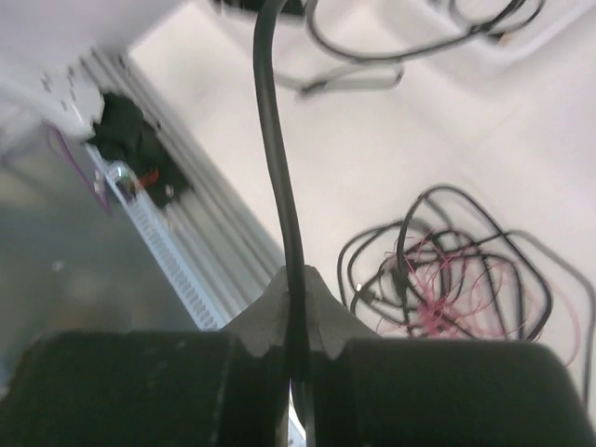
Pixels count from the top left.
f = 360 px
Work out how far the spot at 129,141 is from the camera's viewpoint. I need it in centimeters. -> ~51.6 cm
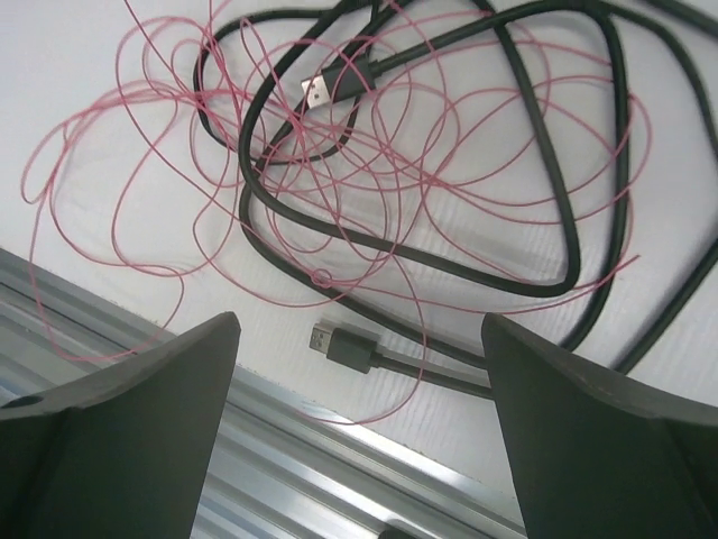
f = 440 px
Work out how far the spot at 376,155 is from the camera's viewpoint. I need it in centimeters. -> ~25.3 cm
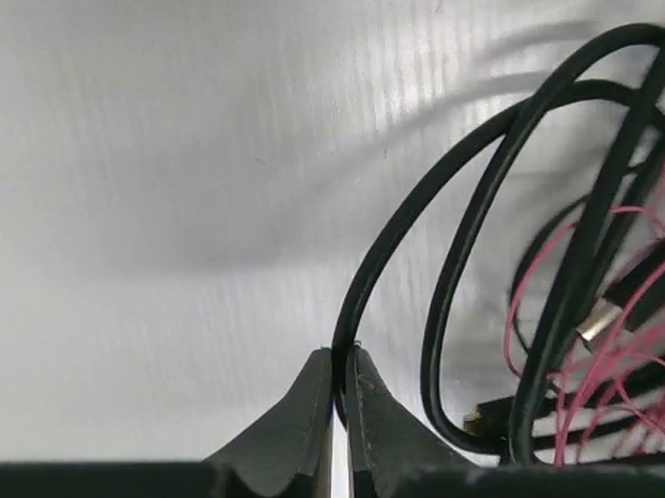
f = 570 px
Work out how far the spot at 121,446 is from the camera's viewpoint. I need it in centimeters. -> ~22.0 cm
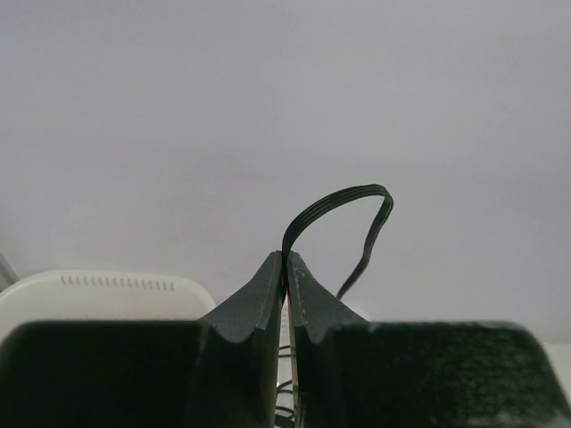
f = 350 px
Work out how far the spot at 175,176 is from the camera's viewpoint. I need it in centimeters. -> ~44.8 cm
